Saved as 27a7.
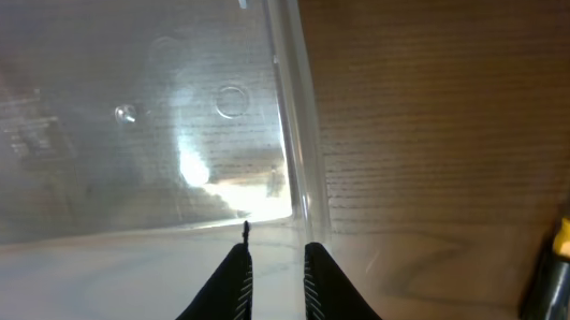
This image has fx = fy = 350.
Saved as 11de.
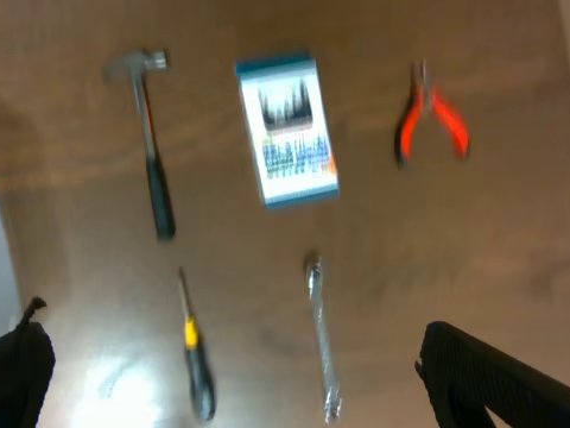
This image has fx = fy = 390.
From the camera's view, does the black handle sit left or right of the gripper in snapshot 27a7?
Right
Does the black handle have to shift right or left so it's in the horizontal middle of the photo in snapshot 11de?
Right
